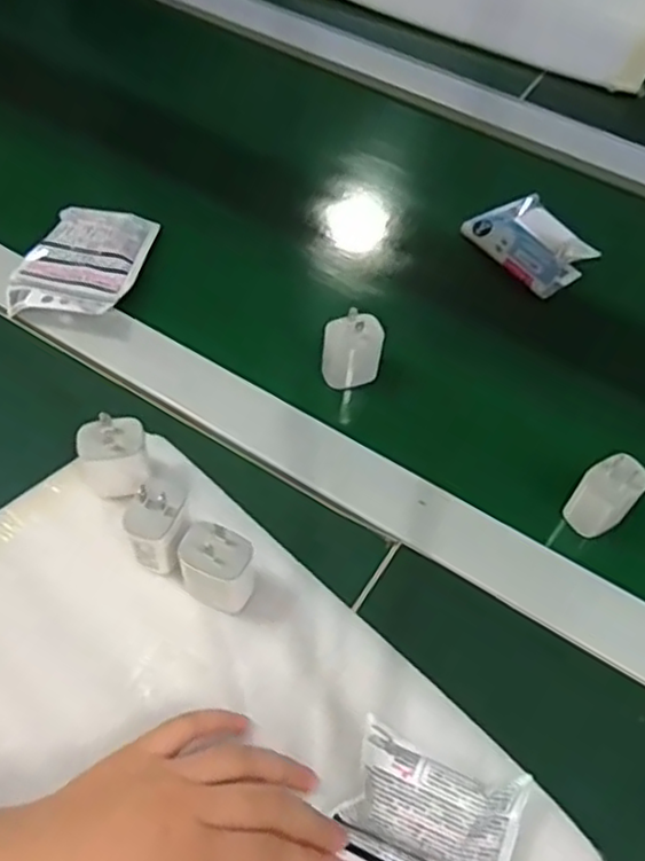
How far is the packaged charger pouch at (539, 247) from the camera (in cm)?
66.6
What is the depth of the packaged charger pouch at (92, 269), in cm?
63.1
